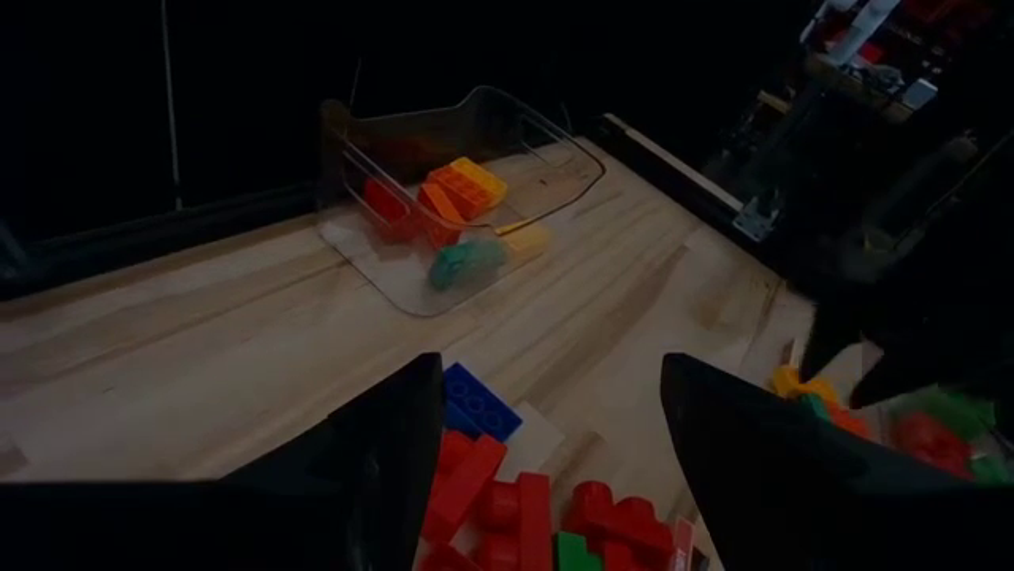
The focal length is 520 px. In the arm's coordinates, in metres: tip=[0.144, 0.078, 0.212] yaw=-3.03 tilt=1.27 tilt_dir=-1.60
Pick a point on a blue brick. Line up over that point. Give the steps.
Blue brick: pixel (469, 395)
Where the gripper would land: below the picture
Offset right in the picture ≈ 0.043 m
Offset up in the picture ≈ 0.161 m
Picture right, in the arm's axes = (cos(yaw), sin(yaw)) = (cos(-3.03), sin(-3.03)) = (-0.994, -0.111)
Picture up, in the arm's axes = (-sin(yaw), cos(yaw)) = (0.111, -0.994)
Move = offset right × picture right + offset up × picture up = 0.043 × (-0.994, -0.111) + 0.161 × (0.111, -0.994) = (-0.025, -0.165) m
Target = tip + move = (0.144, 0.078) + (-0.025, -0.165) = (0.119, -0.087) m
Length of the move = √((-0.025)² + (-0.165)²) = 0.167 m
Lined up before the move (within 0.02 m)? 0.167 ≥ 0.02, so no
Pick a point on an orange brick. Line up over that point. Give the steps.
Orange brick: pixel (441, 235)
Where the gripper would land: below the picture
Offset right in the picture ≈ -0.001 m
Offset up in the picture ≈ 0.313 m
Picture right, in the arm's axes = (cos(yaw), sin(yaw)) = (cos(-3.03), sin(-3.03)) = (-0.994, -0.111)
Picture up, in the arm's axes = (-sin(yaw), cos(yaw)) = (0.111, -0.994)
Move = offset right × picture right + offset up × picture up = -0.001 × (-0.994, -0.111) + 0.313 × (0.111, -0.994) = (0.036, -0.311) m
Target = tip + move = (0.144, 0.078) + (0.036, -0.311) = (0.180, -0.233) m
Length of the move = √(0.036² + (-0.311)²) = 0.313 m
Lined up before the move (within 0.02 m)? 0.313 ≥ 0.02, so no
